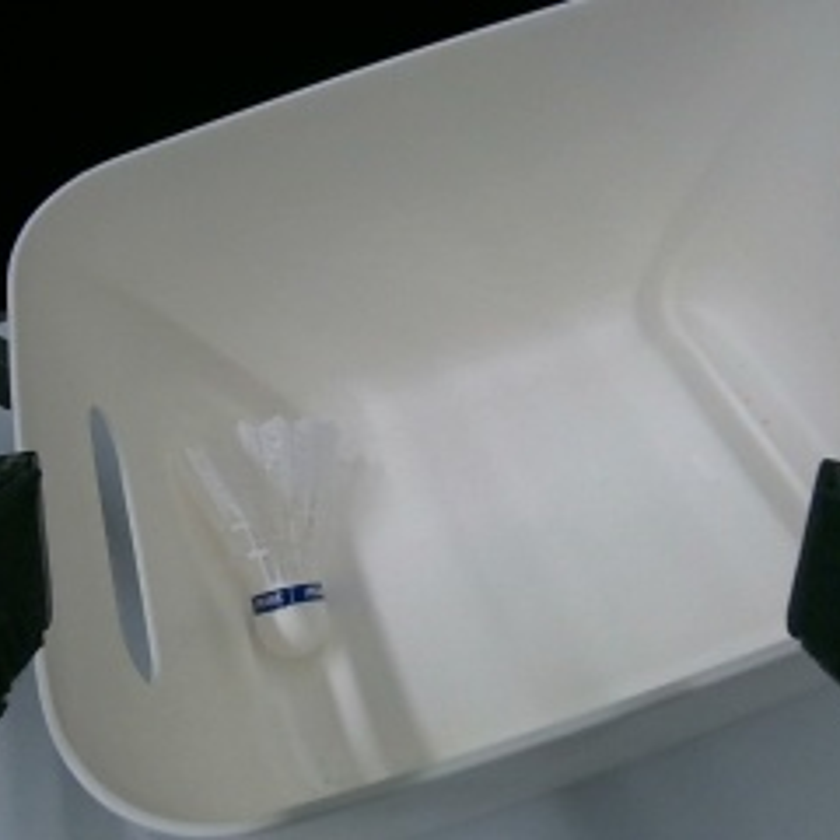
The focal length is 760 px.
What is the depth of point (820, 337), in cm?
28.1
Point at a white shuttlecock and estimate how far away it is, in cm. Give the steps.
Position in the image: (264, 474)
Opposite edges: (262, 425), (262, 642)
Span in the image = 642 - 425 = 217 px
Actual span ≈ 7.9 cm
Depth = focal length * actual span / span in the image = 760 * 7.9 / 217 = 27.7 cm
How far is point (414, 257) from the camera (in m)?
0.288
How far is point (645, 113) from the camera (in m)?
0.274
